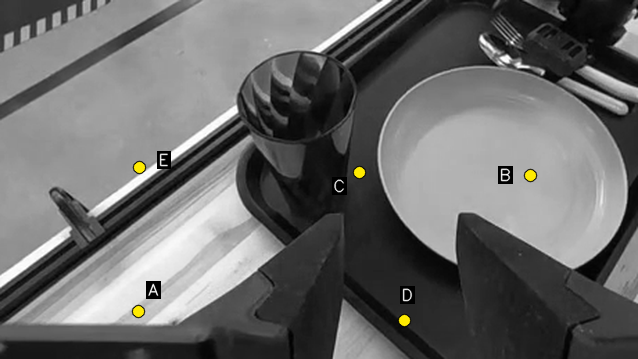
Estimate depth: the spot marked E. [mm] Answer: 1606
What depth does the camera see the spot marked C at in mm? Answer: 492
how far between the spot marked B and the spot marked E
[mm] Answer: 1417
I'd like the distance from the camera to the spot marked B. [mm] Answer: 464
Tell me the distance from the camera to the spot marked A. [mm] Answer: 437
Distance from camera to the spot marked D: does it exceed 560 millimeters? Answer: no
